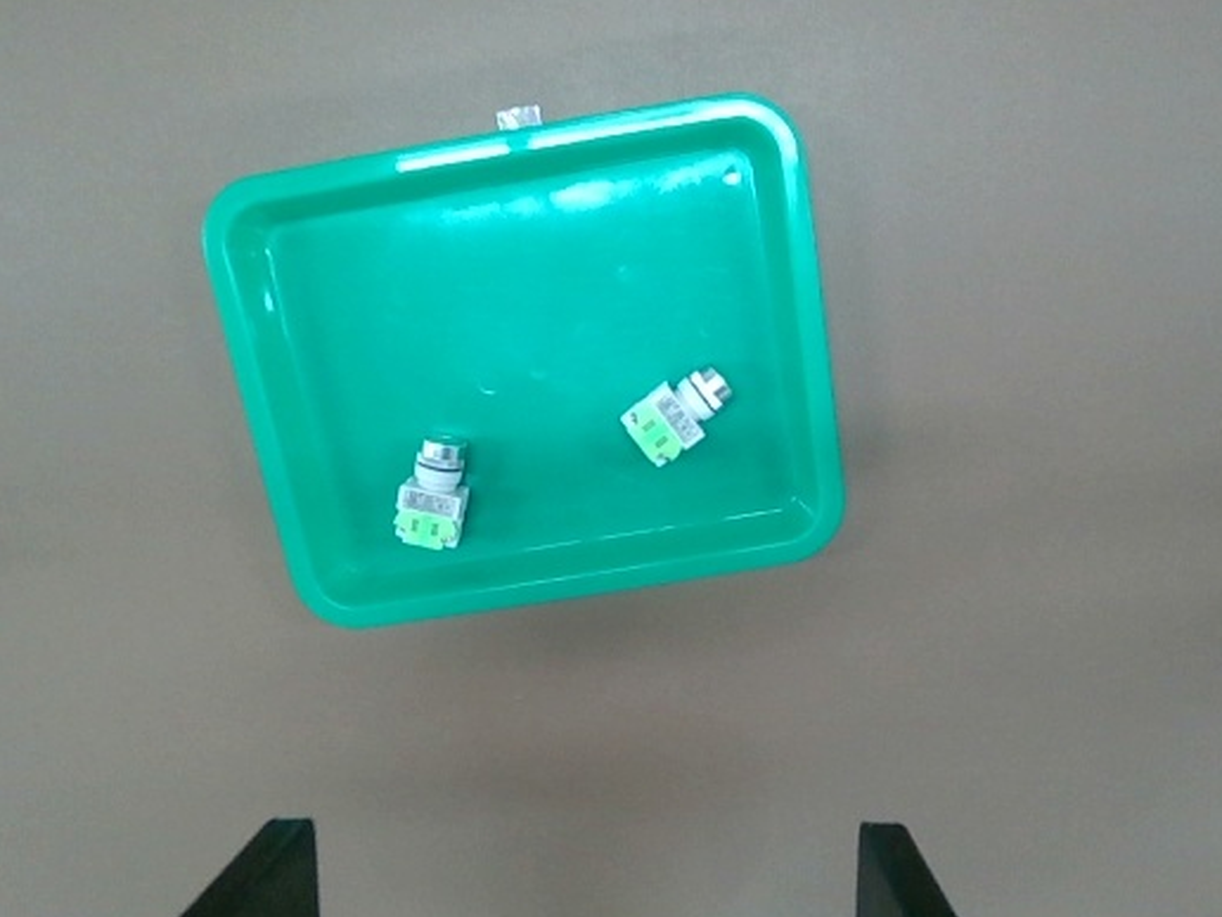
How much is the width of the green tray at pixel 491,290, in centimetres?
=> approx. 32.9 centimetres
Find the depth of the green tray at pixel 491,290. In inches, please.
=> approx. 21.0 inches
